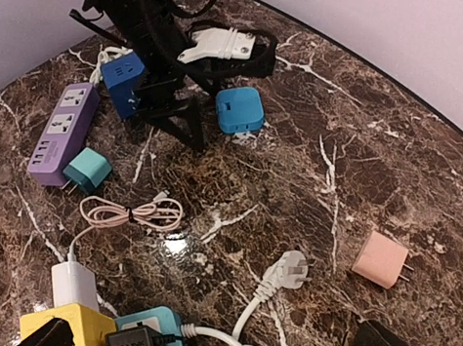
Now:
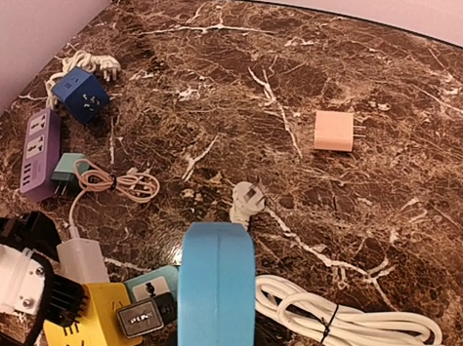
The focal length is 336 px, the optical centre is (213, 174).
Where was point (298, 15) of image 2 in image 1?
[394, 93]
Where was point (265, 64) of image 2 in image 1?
[339, 140]
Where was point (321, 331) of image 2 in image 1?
out of view
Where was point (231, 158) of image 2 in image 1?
[262, 240]
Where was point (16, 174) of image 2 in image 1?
[32, 140]
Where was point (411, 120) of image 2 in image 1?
[459, 275]
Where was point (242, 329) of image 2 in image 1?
moved
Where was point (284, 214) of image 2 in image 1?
[289, 329]
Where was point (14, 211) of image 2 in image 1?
[15, 180]
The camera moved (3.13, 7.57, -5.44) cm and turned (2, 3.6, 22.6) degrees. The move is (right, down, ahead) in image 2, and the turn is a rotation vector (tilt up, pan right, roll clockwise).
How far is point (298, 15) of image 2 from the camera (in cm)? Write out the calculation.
In image 1: (394, 93)
Lens distortion: too large to triangulate
Estimated depth ≈ 49.9 cm
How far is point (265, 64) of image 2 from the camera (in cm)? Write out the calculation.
In image 1: (339, 140)
Lens distortion: too large to triangulate
Estimated depth ≈ 45.4 cm
